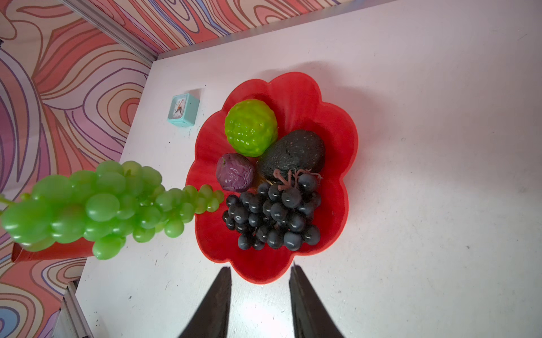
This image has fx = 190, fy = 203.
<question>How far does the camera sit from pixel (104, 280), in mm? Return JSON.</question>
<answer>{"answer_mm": 472}</answer>
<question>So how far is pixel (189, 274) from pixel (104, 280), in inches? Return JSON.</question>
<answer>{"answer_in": 12.3}</answer>
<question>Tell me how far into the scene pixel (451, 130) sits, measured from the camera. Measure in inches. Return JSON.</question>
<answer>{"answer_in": 7.8}</answer>
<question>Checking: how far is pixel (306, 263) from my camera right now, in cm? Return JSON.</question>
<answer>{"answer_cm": 24.0}</answer>
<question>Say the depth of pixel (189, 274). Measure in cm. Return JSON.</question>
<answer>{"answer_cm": 33.5}</answer>
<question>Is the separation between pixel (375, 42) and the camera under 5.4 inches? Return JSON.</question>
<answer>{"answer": false}</answer>
